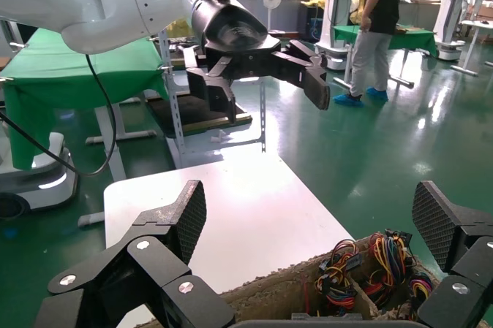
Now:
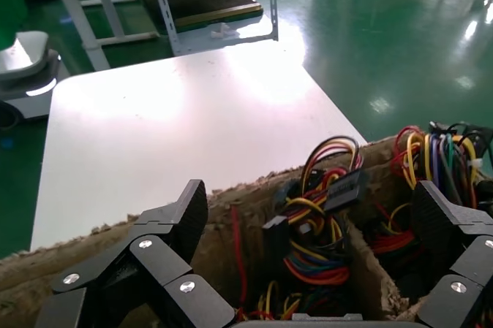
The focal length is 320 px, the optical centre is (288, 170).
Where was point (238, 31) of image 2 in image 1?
[231, 135]
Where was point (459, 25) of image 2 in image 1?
[410, 127]
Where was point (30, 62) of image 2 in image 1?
[49, 160]
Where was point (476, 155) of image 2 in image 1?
[404, 246]
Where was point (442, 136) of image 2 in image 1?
[389, 238]
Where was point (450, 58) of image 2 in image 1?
[405, 154]
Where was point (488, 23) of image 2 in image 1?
[433, 124]
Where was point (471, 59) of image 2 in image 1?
[422, 154]
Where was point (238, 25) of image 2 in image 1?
[232, 131]
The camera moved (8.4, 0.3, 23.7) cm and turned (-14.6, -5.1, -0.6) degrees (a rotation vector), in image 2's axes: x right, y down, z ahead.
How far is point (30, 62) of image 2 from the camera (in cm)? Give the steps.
Match in image 1: (49, 160)
Lens distortion: small
Without the rotation = (49, 160) rotated by (14.6, 5.1, 0.6) degrees = (83, 77)
Parallax in x = 83 - 30 = 53 px
Pixels from centre = 83 - 288 = -205 px
Depth = (focal length · move right - pixels from centre · move ahead) / parallax = (320 · 8.4 - (-205) · 23.7) / 53 = (2688 - (-4858.5)) / 53 = 7546.5 / 53 = 142.4 cm
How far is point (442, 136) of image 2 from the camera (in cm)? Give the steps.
Match in image 1: (389, 238)
Lens distortion: small
Without the rotation = (389, 238) rotated by (14.6, 5.1, 0.6) degrees = (419, 157)
Parallax in x = 419 - 442 = -23 px
Pixels from centre = 419 - 288 = 131 px
Depth = (focal length · move right - pixels from centre · move ahead) / parallax = (320 · 8.4 - 131 · 23.7) / (-23) = (2688 - 3104.7) / (-23) = -416.7 / (-23) = 18.1 cm
